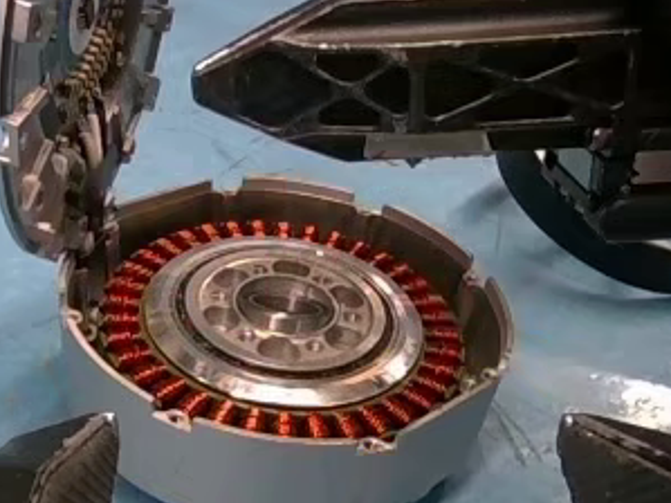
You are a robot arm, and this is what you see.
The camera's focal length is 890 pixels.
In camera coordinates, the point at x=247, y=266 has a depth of 19.7 cm.
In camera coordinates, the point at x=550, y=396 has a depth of 21.9 cm.
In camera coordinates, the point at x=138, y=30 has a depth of 19.3 cm.
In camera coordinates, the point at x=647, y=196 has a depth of 16.1 cm.
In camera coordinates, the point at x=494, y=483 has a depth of 18.9 cm.
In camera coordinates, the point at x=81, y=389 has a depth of 16.3 cm.
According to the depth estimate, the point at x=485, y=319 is 19.3 cm from the camera.
